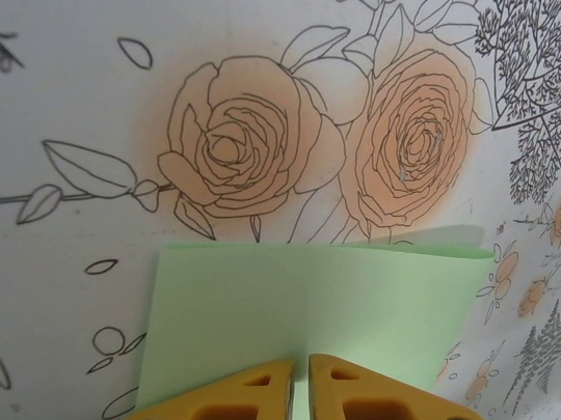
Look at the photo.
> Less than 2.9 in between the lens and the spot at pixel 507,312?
No.
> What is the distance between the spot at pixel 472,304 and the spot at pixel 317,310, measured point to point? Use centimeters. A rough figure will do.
7 cm.
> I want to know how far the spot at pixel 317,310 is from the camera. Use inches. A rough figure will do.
3 in.
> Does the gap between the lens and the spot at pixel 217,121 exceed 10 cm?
No.
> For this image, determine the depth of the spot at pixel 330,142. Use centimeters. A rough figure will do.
8 cm.
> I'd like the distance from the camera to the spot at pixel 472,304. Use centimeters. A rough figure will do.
13 cm.
